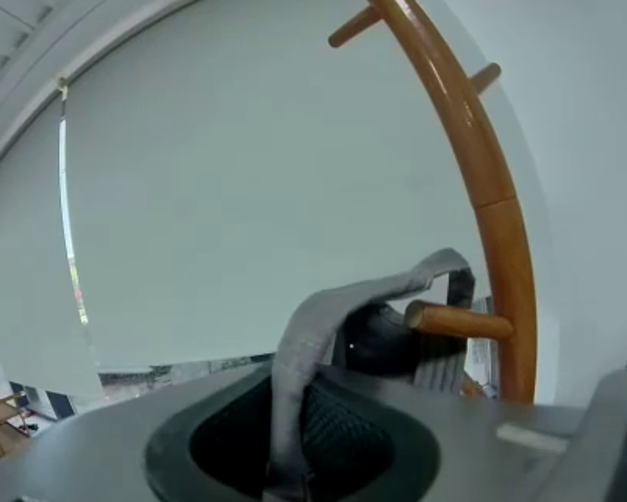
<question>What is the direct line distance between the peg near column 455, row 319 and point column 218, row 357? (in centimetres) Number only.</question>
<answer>80.2</answer>
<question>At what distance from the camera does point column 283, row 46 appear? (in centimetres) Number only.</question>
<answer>71.8</answer>
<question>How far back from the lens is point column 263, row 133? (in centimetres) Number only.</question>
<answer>72.4</answer>
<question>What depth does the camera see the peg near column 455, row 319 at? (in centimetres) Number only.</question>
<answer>13.8</answer>
